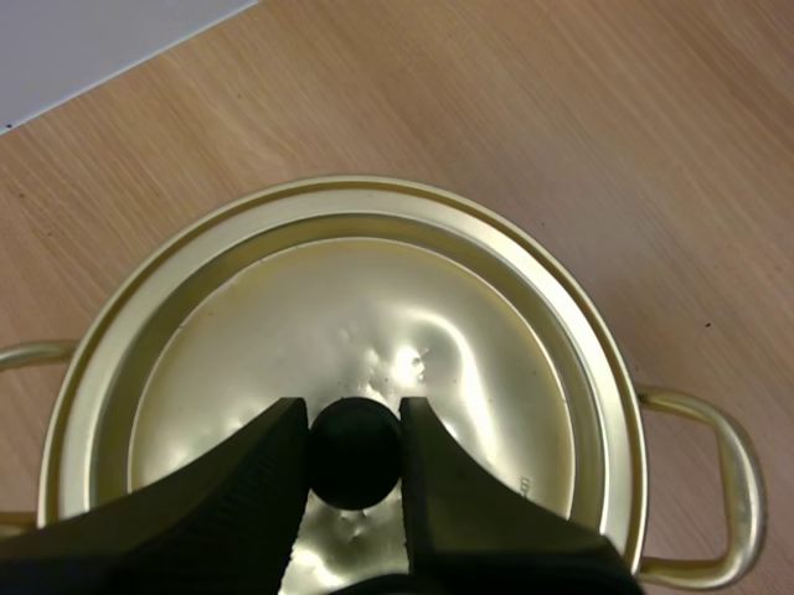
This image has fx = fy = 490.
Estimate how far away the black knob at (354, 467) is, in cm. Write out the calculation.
True span ≈ 2.8 cm
Opposite edges: (354, 397), (354, 508)
Apparent span = 508 - 397 = 111 px
Distance from the camera = focal length × true span / apparent span = 490 × 2.8 / 111 = 12.4 cm
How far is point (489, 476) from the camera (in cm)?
7.9
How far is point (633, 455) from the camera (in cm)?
14.3
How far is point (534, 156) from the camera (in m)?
0.238
